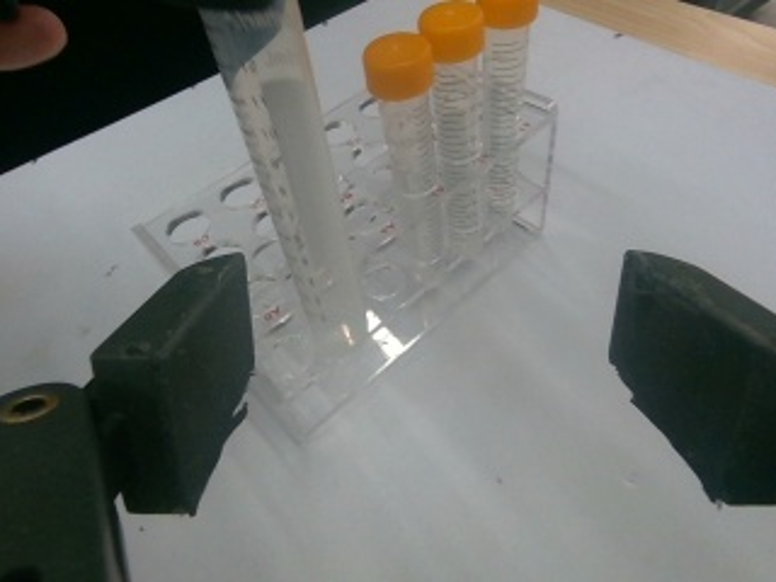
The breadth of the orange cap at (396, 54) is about 20 mm.
